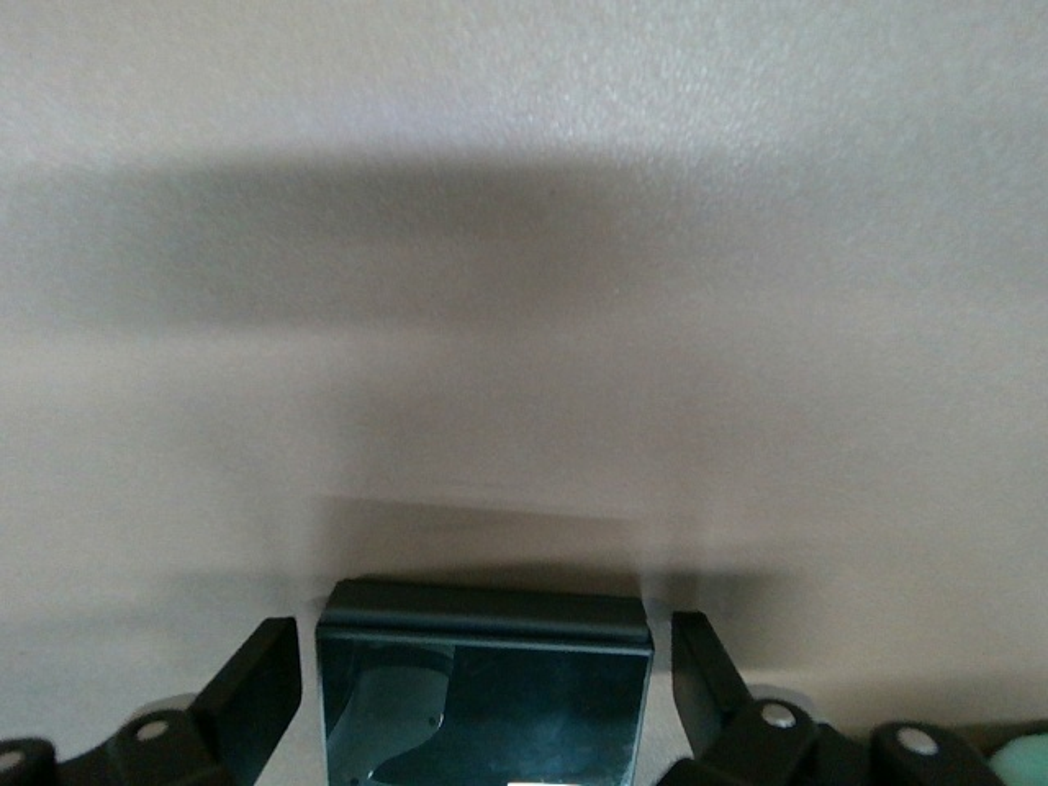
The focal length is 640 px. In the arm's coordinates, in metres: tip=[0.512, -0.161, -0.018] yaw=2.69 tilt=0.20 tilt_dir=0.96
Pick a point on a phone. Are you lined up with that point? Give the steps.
Phone: pixel (483, 690)
Going straight down, the gripper lands at: (486, 626)
Offset right in the picture ≈ 0.002 m
Offset up in the picture ≈ 0.005 m (as if seen from straight overhead; perspective puts the point's pixel below the landing spot)
Picture right, in the arm's axes = (cos(yaw), sin(yaw)) = (cos(2.69), sin(2.69)) = (-0.900, 0.436)
Picture up, in the arm's axes = (-sin(yaw), cos(yaw)) = (-0.436, -0.900)
Move = offset right * picture right + offset up * picture up = 0.002 * (-0.900, 0.436) + 0.005 * (-0.436, -0.900) = (-0.004, -0.004) m
Target = tip + move = (0.512, -0.161) + (-0.004, -0.004) = (0.508, -0.165) m
Distance to move = sqrt((-0.004)^2 + (-0.004)^2) = 0.006 m
Lined up (within 0.02 m)? 0.006 < 0.02, so yes
